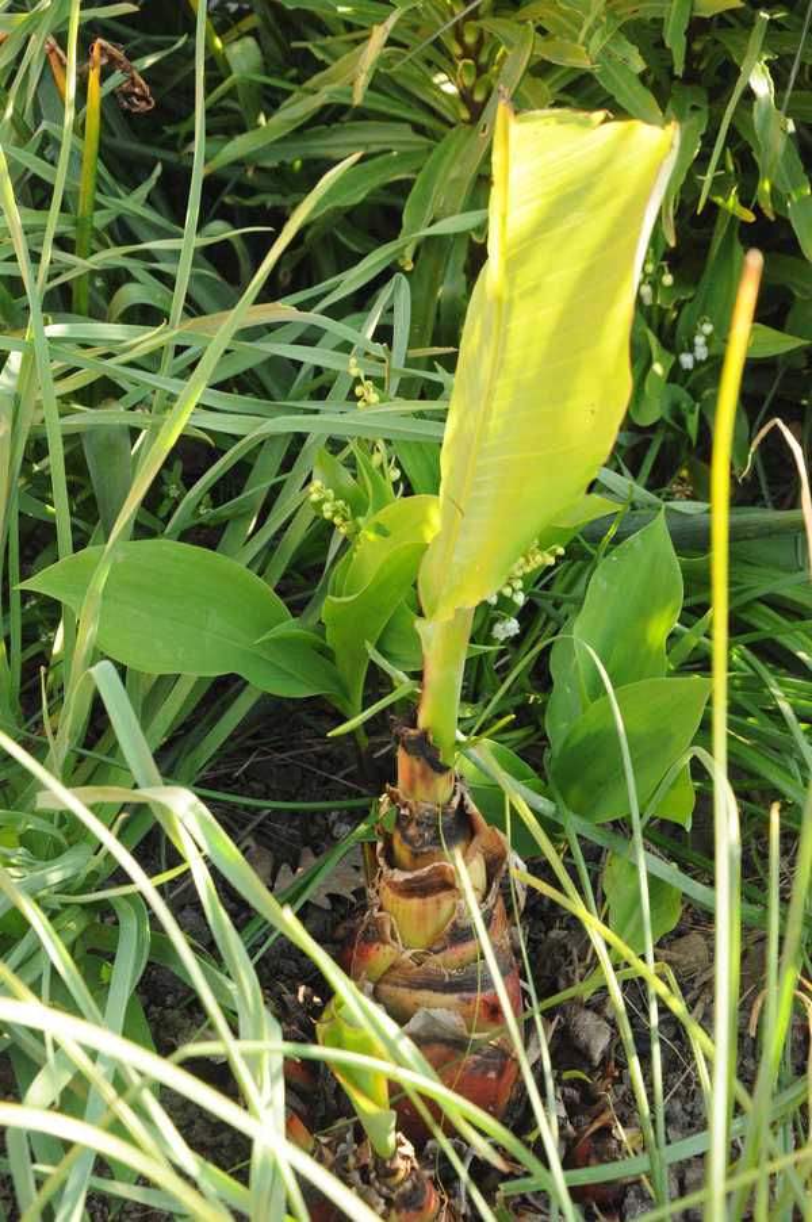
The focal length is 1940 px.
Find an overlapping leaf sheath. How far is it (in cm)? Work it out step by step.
Position in the image: (439, 942)
Edges: (410, 731), (467, 1096)
Size in pixels = √((467 − 410)² + (1096 − 731)²) = 369 px
Physical size ≈ 17.0 cm
Distance = focal length × physical size ÷ size in pixels = 1940 × 17.0 ÷ 369 = 89.4 cm
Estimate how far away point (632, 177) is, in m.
0.667
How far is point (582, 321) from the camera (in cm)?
68.4
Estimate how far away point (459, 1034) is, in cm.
88.5
